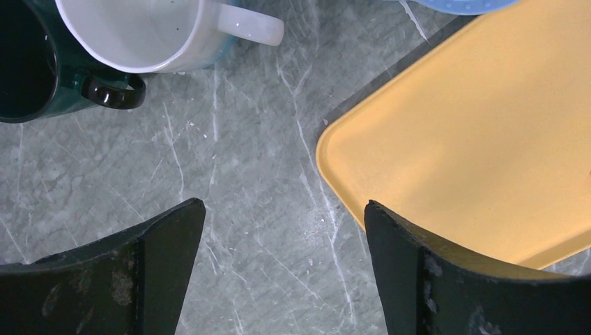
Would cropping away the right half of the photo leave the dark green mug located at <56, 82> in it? yes
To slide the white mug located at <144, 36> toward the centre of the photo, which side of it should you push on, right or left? left
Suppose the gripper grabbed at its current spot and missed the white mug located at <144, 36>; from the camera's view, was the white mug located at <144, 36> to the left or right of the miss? left
